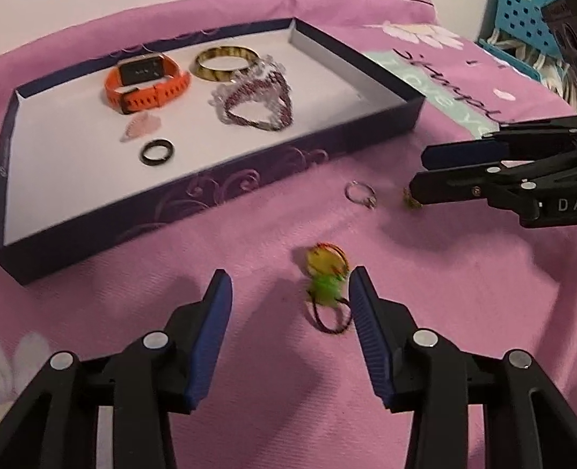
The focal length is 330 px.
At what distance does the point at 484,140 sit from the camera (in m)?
0.178

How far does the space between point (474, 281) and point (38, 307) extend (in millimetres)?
234

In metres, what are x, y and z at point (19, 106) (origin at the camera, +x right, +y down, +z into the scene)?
(-0.233, -0.100, 0.196)

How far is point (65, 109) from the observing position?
0.220 metres

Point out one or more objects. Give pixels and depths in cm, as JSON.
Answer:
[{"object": "blue basket", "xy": [517, 8], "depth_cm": 54.3}, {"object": "tray", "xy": [179, 201], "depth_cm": 16.0}, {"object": "pink flowered cloth", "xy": [447, 276], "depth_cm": 16.6}]

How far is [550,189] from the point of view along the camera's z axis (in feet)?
0.342

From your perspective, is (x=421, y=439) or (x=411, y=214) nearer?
(x=421, y=439)

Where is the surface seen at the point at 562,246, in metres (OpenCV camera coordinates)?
(0.201, 0.017, 0.182)

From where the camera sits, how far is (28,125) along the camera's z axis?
204 millimetres

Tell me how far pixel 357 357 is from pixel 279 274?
0.179 ft

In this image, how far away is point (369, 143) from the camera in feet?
0.723

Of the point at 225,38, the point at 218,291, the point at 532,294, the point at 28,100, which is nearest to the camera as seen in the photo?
the point at 218,291

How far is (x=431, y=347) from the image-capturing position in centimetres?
7.1

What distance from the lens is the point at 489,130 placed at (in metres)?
0.259

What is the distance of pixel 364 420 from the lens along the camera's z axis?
0.396 ft

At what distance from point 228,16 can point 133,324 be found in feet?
1.176

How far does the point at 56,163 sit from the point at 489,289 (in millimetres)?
287

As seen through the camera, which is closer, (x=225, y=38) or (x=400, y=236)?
(x=400, y=236)
